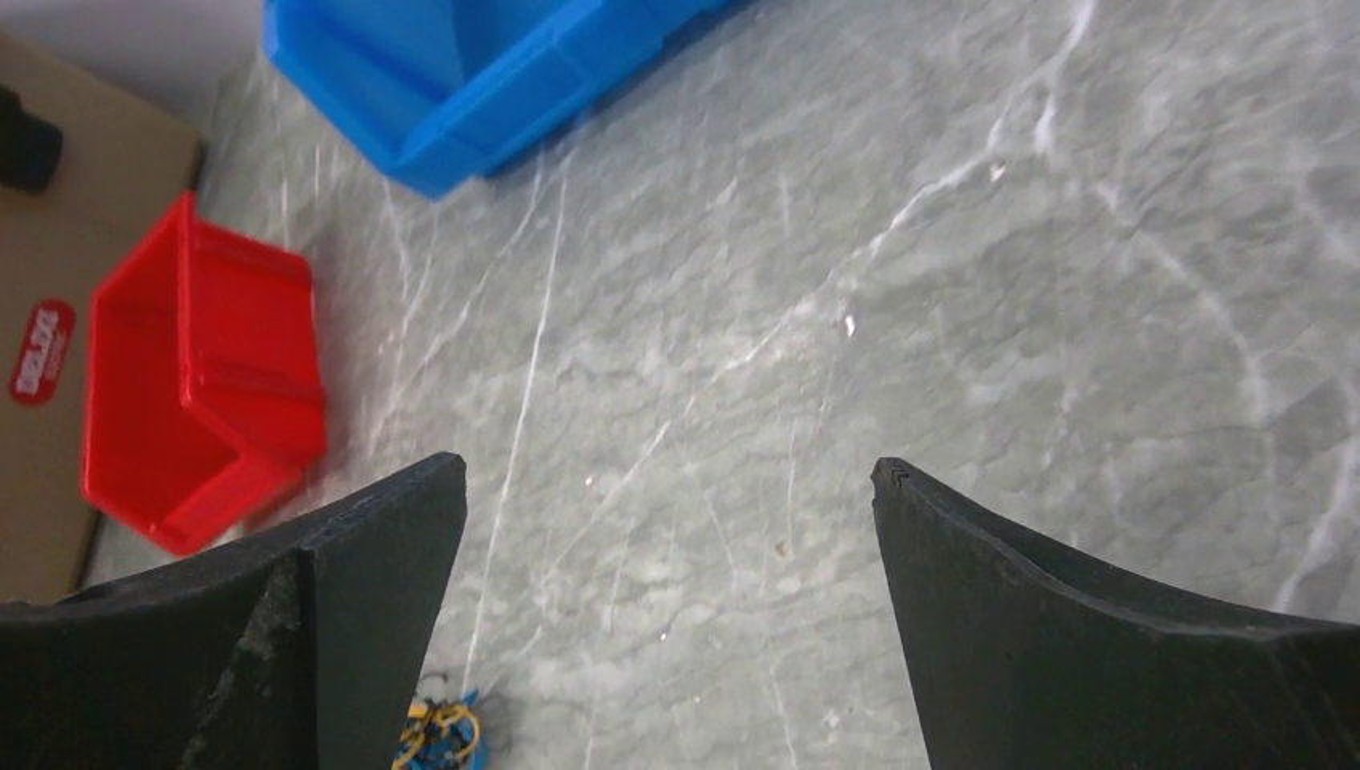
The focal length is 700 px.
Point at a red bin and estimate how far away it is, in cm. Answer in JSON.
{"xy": [206, 409], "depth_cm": 35.2}
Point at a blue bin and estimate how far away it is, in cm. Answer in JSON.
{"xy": [408, 60], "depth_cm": 37.1}
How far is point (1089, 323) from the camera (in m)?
0.214
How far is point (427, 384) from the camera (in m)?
0.375
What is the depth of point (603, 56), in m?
0.308
